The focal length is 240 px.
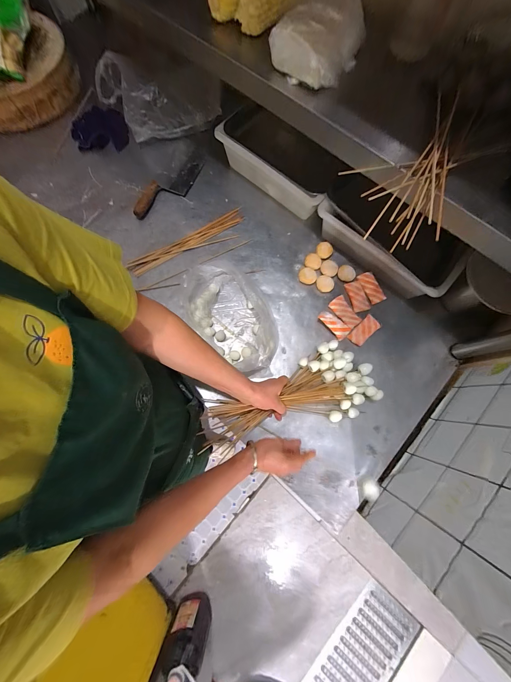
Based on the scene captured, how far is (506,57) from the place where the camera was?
13.07 inches

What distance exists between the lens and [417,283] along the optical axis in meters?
0.53

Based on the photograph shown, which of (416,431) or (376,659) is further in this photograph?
(376,659)

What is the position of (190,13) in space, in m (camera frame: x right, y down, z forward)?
(-0.103, -0.515, 0.381)

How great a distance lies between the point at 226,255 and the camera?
637 millimetres

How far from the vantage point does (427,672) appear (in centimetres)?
104.3

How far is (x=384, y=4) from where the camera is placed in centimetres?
38.4

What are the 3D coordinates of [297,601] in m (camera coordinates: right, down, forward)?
(0.175, 1.094, 1.018)

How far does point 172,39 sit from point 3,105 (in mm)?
443

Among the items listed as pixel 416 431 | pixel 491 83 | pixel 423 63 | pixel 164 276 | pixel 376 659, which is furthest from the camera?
pixel 376 659

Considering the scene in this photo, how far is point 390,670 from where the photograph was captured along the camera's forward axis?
0.97m

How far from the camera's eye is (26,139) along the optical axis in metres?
0.59

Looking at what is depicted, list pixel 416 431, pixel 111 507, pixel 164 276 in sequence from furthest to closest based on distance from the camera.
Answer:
1. pixel 164 276
2. pixel 416 431
3. pixel 111 507

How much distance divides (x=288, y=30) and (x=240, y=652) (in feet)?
5.81

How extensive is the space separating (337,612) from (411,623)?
11.64 inches

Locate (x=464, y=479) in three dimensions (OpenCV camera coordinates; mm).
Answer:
(319, 212, 370)

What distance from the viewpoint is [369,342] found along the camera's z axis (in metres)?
0.59

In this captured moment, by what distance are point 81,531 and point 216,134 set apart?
29.44 inches

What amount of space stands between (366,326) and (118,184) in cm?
72.1

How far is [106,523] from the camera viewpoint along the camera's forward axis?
0.23 m

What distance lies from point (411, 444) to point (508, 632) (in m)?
0.32

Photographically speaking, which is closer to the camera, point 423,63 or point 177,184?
point 423,63

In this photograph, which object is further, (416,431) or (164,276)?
(164,276)
